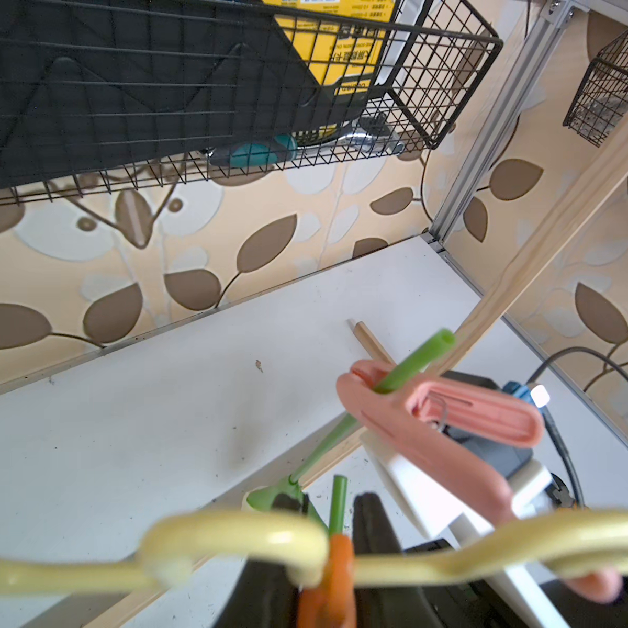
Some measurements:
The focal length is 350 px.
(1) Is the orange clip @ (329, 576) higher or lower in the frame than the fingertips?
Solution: lower
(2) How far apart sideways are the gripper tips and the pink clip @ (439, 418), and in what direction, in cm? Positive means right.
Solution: 4.0
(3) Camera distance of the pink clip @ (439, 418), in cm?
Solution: 12.4
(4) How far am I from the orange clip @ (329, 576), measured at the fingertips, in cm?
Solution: 2.7
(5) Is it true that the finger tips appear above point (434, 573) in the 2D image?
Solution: yes
